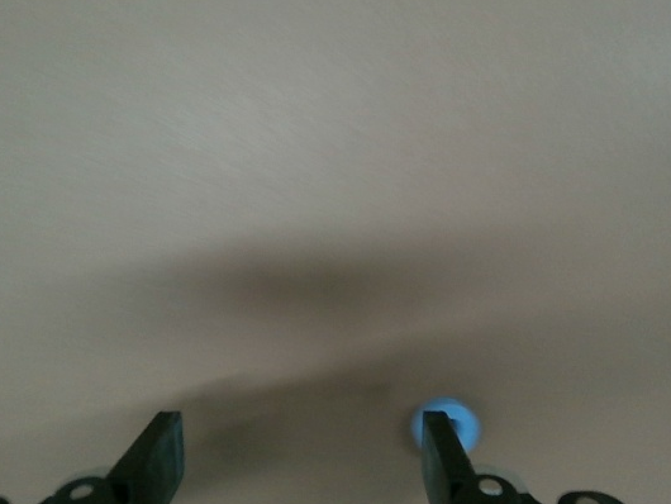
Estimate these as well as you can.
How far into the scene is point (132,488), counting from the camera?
0.118 m
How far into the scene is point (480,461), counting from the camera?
0.215 m
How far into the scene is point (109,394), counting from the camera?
0.193 m
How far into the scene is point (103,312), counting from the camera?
0.190 m
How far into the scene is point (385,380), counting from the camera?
0.207 m
